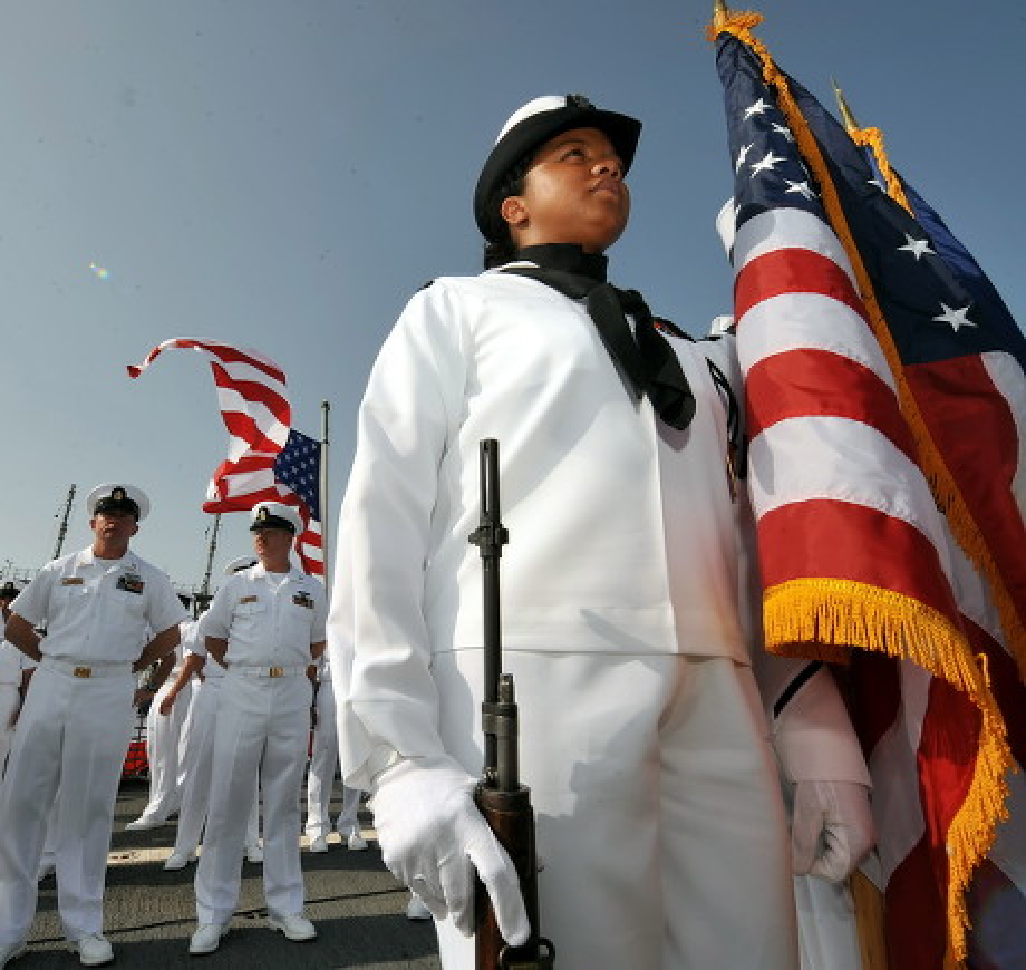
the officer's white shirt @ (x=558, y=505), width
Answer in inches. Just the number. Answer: 23.0
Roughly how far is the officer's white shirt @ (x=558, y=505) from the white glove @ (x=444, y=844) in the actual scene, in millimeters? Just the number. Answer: 419
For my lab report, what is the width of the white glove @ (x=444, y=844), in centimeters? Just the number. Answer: 10.9
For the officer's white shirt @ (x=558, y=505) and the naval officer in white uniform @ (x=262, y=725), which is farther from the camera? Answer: naval officer in white uniform
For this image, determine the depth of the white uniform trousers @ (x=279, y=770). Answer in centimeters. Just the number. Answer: 370.4
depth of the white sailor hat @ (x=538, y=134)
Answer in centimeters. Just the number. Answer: 163.1
